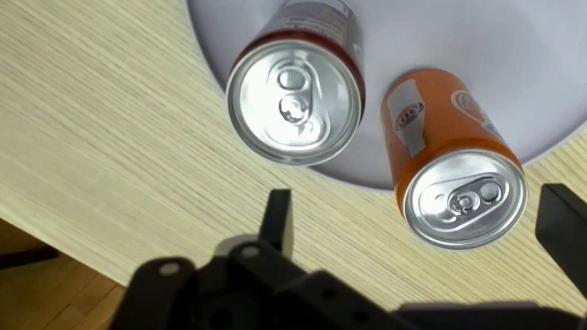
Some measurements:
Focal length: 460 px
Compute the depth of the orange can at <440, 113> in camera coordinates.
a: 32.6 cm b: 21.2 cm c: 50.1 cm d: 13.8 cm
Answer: b
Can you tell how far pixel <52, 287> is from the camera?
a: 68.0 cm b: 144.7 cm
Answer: b
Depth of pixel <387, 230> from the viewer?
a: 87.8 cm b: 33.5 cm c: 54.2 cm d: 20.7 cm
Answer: b
